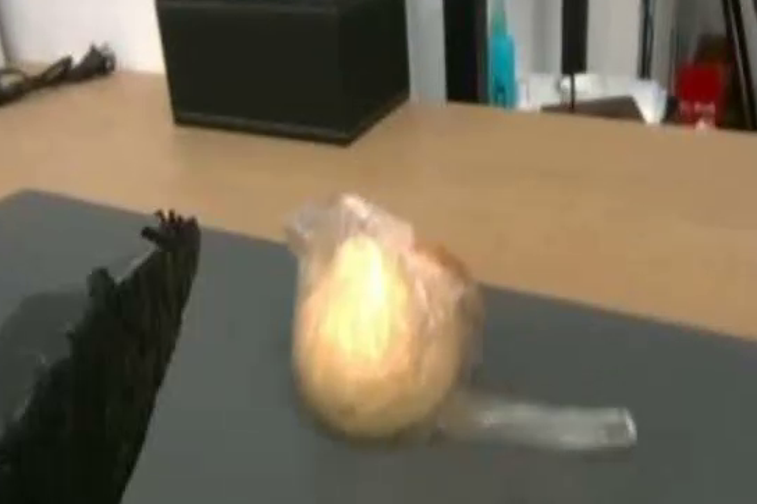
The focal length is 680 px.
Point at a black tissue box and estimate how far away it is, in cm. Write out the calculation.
Pixel: (284, 61)
Endpoints: (164, 56), (407, 56)
Size in pixels = 407 - 164 = 243 px
Physical size ~ 22.4 cm
Distance from the camera = focal length * physical size / size in pixels = 680 * 22.4 / 243 = 62.7 cm
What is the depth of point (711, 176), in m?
0.482
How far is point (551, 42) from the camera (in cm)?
126.9
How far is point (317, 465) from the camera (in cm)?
28.6
